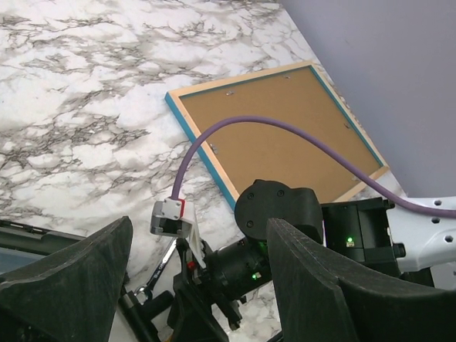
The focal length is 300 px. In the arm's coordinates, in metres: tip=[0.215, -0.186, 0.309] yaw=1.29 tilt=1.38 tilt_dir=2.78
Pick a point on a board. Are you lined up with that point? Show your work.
Board: at (245, 152)
Spot straight below the gripper: (120, 301)
Error right in the picture ≈ 0.187 m
Error up in the picture ≈ 0.271 m
Picture right, in the arm's axes = (cos(yaw), sin(yaw)) = (cos(1.29), sin(1.29)) = (0.277, 0.961)
Picture up, in the arm's axes = (-sin(yaw), cos(yaw)) = (-0.961, 0.277)
Move = error right · picture right + error up · picture up = 0.187 · (0.277, 0.961) + 0.271 · (-0.961, 0.277) = (-0.209, 0.255) m
Target = tip + move = (0.215, -0.186) + (-0.209, 0.255) = (0.006, 0.069) m
Distance to move = √((-0.209)² + 0.255²) = 0.330 m
Lined up (within 0.02 m)? 0.330 ≥ 0.02, so no
